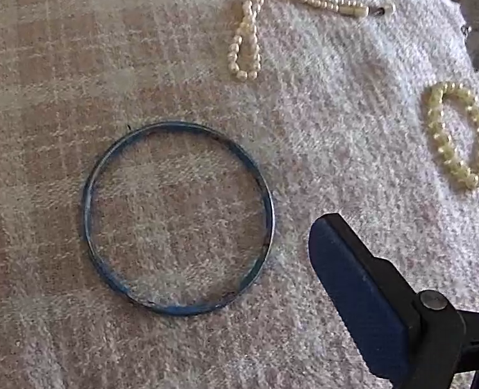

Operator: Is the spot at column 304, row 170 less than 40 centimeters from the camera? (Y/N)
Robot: Y
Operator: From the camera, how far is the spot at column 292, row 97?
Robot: About 16.8 centimeters
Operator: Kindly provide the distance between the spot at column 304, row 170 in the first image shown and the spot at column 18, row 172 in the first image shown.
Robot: About 11.0 centimeters
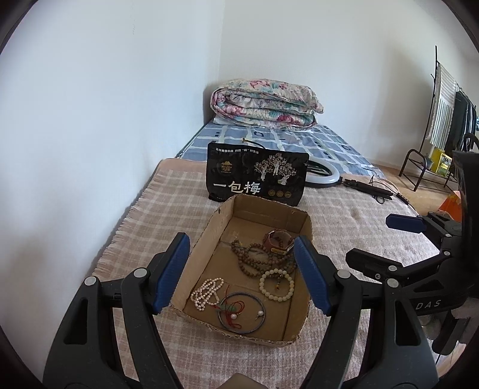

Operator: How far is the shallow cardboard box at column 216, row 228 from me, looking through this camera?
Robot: About 33.2 centimeters
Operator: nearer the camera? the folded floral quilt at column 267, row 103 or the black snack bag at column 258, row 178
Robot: The black snack bag
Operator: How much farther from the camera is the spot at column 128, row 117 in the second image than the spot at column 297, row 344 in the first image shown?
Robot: 22.1 centimeters
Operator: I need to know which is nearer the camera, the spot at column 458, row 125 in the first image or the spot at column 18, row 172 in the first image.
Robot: The spot at column 18, row 172 in the first image
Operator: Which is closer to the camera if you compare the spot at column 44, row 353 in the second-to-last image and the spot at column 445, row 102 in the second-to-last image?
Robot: The spot at column 44, row 353 in the second-to-last image
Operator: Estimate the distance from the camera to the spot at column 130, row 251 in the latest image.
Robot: About 29.7 centimeters
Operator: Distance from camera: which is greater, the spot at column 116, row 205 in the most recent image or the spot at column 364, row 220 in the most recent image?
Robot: The spot at column 364, row 220 in the most recent image
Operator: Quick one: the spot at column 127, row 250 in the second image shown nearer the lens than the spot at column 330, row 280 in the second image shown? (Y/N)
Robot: N
